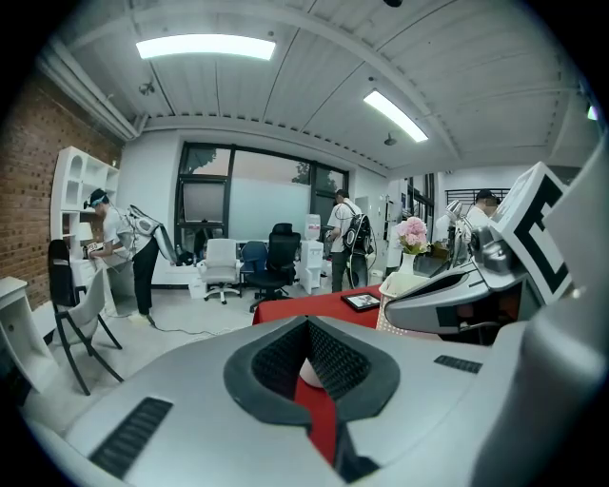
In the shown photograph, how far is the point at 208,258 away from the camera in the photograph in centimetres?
197.7

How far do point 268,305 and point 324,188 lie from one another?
3.085 m

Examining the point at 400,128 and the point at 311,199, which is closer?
the point at 400,128

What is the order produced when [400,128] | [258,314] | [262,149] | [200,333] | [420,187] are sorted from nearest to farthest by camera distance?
[258,314] → [200,333] → [400,128] → [262,149] → [420,187]

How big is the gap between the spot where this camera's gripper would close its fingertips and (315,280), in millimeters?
2501

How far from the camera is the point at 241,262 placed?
235.9 centimetres

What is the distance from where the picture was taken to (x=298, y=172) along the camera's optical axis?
2.845 m

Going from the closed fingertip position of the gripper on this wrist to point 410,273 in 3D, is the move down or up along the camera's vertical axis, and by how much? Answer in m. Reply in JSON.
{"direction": "down", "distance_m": 0.075}

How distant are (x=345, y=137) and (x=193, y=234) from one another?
11.067ft

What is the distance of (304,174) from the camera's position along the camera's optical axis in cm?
290.8

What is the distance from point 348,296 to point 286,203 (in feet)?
8.358

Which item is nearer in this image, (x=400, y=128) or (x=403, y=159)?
(x=400, y=128)

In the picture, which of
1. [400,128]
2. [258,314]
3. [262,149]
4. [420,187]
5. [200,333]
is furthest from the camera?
[420,187]

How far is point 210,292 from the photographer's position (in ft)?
6.057

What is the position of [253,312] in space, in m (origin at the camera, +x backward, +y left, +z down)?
(-1.676, 0.642, 0.848)

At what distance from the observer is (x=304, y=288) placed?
2485mm

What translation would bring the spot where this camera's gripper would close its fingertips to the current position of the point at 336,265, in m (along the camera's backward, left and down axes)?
(-1.626, -0.386, 0.196)

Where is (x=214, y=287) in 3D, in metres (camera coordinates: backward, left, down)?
(-2.027, 1.423, 0.669)

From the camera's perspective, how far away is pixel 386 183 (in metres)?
3.481

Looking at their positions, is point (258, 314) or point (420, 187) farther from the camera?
point (420, 187)

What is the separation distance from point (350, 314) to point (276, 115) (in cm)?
278.9

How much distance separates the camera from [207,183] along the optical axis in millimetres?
2192

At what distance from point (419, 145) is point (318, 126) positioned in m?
1.987

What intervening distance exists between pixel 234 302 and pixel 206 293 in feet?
1.505

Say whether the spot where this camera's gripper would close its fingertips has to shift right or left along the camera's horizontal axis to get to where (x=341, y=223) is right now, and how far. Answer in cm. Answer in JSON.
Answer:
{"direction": "right", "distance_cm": 42.5}

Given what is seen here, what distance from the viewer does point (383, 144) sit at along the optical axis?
7.577ft

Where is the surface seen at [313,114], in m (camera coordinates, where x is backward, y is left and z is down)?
(-1.801, -0.145, -2.066)
